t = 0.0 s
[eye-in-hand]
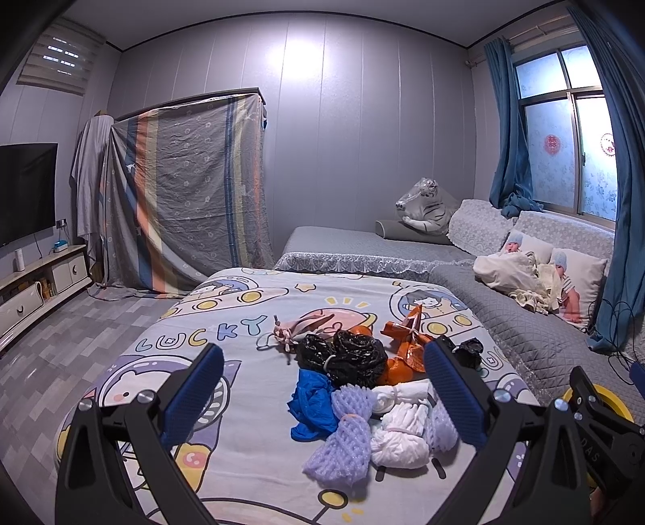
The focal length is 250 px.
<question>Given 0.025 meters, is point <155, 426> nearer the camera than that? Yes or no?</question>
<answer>no</answer>
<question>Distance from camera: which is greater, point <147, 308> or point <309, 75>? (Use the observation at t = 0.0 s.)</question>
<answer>point <309, 75></answer>
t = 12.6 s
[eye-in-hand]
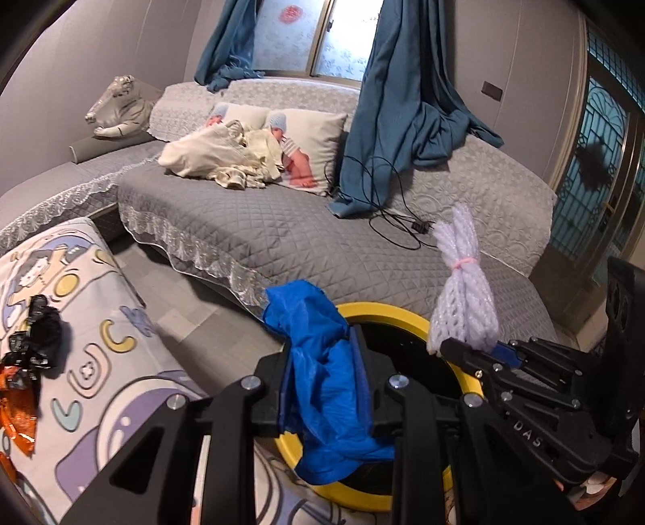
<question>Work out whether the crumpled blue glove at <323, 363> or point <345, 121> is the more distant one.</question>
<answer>point <345, 121></answer>
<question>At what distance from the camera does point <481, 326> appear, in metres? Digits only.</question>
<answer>0.13</answer>
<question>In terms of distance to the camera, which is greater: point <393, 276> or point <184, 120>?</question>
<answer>point <184, 120></answer>
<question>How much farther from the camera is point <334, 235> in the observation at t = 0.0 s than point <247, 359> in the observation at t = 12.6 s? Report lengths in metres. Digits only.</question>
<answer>1.27</answer>
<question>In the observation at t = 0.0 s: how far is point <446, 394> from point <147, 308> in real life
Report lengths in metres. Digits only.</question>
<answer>2.08</answer>
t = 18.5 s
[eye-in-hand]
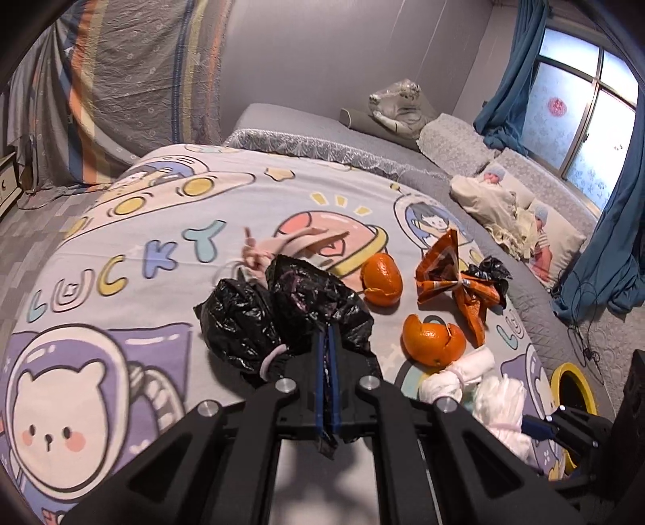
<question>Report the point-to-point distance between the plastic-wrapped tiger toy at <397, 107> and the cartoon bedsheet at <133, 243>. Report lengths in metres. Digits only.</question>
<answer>2.17</answer>
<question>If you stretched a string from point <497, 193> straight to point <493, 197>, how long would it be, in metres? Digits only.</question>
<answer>0.03</answer>
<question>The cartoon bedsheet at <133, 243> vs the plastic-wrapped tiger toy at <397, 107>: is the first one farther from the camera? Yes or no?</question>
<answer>no</answer>
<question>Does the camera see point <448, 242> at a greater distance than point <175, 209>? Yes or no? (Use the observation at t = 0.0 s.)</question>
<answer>yes</answer>
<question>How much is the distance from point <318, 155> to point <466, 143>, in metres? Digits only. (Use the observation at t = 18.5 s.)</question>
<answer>1.26</answer>
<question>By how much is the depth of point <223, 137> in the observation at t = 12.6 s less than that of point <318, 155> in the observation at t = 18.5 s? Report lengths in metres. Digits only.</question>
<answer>0.32</answer>
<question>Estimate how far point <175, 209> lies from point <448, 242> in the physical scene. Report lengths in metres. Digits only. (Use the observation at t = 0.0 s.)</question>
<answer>2.43</answer>
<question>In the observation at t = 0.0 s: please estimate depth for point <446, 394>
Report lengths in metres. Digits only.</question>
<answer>0.08</answer>
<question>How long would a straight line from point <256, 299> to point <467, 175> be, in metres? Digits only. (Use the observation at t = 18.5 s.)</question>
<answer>1.87</answer>
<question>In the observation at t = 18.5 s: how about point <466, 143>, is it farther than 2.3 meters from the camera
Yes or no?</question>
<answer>no</answer>
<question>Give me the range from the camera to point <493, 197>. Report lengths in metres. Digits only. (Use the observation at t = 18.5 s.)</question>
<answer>0.93</answer>
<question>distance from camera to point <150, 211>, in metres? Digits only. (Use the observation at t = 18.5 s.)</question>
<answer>0.26</answer>
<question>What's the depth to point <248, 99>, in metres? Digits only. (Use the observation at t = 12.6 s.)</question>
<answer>1.11</answer>
